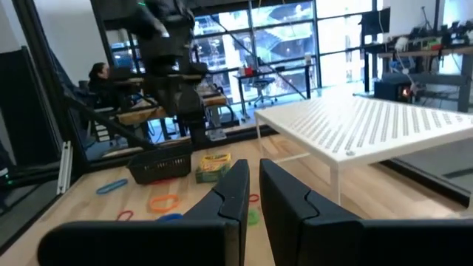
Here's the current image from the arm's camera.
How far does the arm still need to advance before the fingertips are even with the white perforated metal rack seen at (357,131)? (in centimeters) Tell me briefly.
Approx. 20.5 centimeters.
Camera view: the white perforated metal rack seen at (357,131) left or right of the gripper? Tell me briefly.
Hmm, right.
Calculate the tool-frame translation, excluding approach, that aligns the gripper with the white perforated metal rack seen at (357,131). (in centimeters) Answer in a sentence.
You'd move 15.2 centimeters to the right and 5.7 centimeters down.
